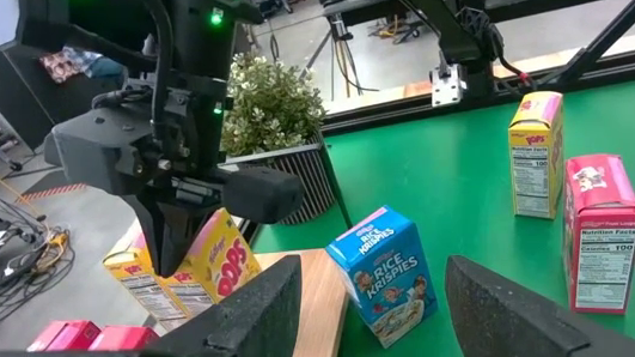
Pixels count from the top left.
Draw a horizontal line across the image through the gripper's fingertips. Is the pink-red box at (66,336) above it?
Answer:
No.
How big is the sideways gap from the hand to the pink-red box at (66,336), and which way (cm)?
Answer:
20.8 cm to the left.
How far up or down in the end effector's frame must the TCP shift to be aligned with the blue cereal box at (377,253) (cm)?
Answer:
9.3 cm down.
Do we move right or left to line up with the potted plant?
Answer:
Left.
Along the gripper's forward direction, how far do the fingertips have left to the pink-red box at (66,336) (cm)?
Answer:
About 13.1 cm.
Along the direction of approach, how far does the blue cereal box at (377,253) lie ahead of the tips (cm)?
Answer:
About 19.2 cm.
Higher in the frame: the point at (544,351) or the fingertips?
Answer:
The fingertips.
